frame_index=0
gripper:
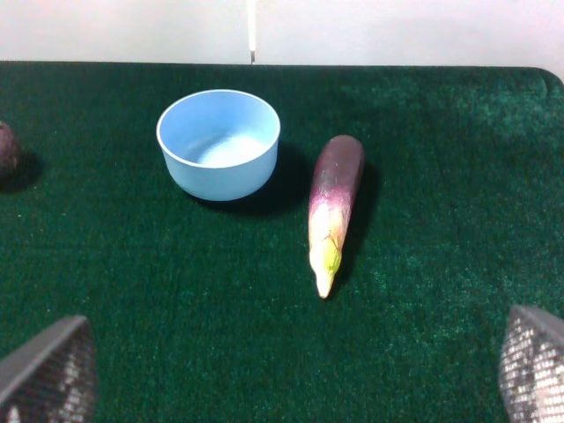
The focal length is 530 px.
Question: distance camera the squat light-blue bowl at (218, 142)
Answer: 547 mm

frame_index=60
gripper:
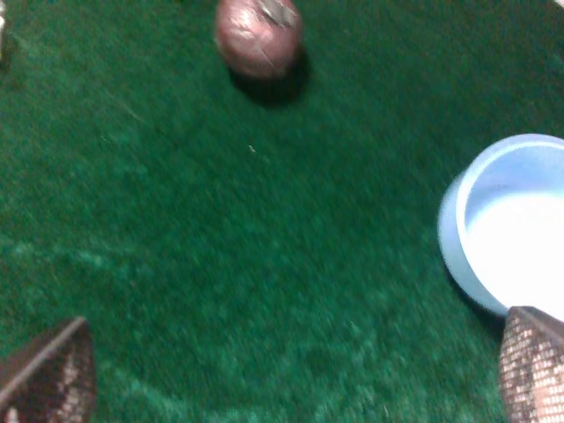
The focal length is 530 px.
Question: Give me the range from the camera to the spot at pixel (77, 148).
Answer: 363 mm

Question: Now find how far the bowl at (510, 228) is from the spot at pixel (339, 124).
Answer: 143 mm

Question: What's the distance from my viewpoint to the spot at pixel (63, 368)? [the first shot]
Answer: 96 mm

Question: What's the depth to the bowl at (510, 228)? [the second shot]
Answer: 382 mm

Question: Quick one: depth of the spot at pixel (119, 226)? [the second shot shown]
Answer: 358 mm

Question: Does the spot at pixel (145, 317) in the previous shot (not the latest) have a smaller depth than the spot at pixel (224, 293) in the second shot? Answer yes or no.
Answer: No

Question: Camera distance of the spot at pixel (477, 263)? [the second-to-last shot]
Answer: 449 mm

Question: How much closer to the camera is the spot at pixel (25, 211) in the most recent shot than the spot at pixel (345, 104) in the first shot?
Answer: 246 mm

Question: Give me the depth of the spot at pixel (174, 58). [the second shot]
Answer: 383 mm

